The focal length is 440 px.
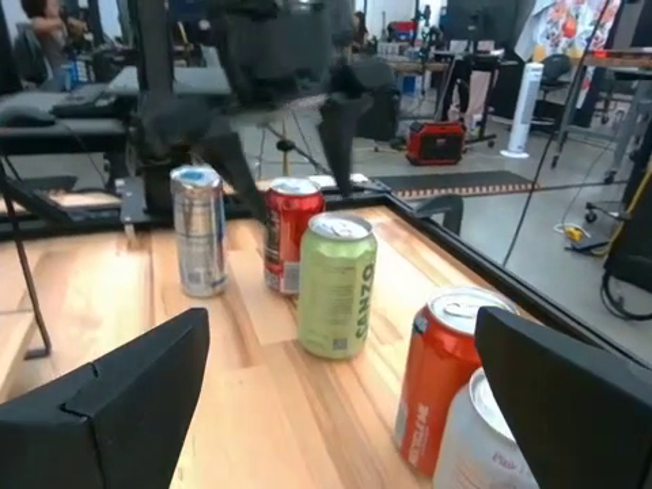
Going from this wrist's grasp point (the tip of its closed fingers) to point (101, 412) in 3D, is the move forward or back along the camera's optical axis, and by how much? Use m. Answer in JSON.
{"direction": "back", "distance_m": 0.049}

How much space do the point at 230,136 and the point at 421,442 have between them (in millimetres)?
240

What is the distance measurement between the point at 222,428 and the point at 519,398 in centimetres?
28.3

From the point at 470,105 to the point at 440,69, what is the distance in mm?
519

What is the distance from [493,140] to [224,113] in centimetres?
509.8

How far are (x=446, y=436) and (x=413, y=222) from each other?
1.626 ft

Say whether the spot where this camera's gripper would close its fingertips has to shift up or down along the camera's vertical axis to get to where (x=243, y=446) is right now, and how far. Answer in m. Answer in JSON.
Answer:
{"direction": "down", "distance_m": 0.125}

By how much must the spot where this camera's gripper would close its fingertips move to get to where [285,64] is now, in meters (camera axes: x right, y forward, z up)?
(-0.032, 0.179, 0.137)

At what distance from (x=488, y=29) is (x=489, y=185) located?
172.3 centimetres

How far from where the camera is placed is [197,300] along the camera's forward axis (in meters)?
0.48

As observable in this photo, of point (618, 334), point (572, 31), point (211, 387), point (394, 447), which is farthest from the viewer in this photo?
point (572, 31)

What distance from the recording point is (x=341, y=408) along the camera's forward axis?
0.35m

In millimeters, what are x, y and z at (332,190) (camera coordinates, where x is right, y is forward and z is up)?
(10, 778, 94)

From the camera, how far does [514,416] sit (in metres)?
0.09

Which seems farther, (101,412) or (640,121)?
(640,121)

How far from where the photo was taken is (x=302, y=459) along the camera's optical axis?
0.30m

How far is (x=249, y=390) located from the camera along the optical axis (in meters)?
0.36

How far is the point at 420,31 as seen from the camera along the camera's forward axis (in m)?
4.80

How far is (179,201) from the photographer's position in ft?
1.44

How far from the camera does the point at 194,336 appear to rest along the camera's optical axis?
0.10 m

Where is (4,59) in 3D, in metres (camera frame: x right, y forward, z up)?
(-3.241, 4.267, 1.872)

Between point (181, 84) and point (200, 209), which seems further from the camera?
point (181, 84)

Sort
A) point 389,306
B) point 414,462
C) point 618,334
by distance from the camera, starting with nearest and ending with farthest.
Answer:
point 414,462
point 389,306
point 618,334

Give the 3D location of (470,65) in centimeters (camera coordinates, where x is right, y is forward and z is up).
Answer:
(138.4, 428.7, 171.5)

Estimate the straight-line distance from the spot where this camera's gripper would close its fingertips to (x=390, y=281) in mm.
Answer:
437

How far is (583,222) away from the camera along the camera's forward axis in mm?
2975
